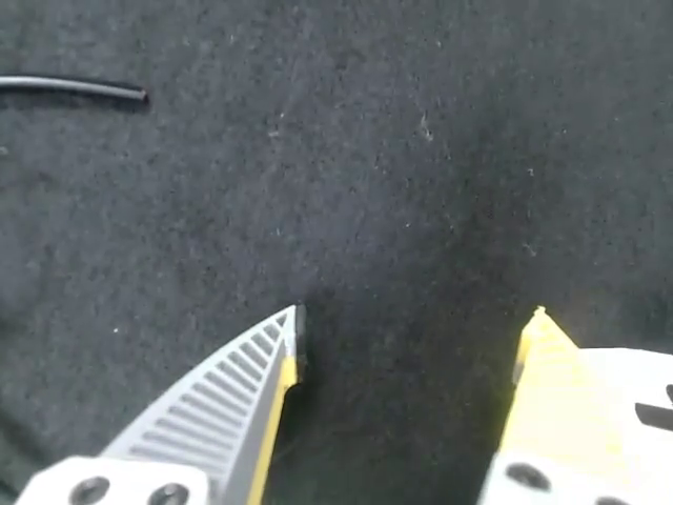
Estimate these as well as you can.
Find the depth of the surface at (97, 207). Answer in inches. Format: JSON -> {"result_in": 5.2}
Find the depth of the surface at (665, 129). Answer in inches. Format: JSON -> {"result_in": 7.3}
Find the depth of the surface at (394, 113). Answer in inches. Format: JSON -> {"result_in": 6.2}
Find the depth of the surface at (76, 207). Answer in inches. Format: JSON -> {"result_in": 5.1}
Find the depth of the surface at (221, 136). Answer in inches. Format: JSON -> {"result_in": 5.6}
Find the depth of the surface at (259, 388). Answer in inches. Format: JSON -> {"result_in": 3.9}
